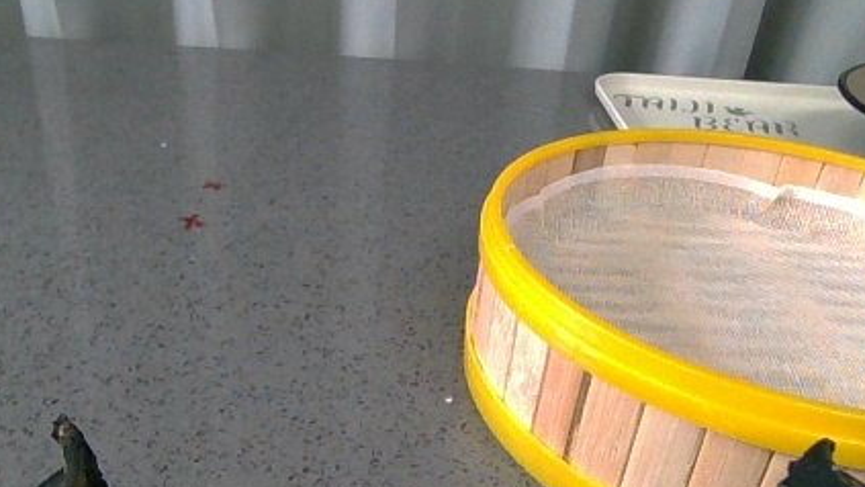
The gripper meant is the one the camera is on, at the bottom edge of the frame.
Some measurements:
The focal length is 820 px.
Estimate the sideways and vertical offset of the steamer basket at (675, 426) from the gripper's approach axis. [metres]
right by 0.078 m, down by 0.073 m

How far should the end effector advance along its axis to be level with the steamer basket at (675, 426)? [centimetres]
10.6 cm

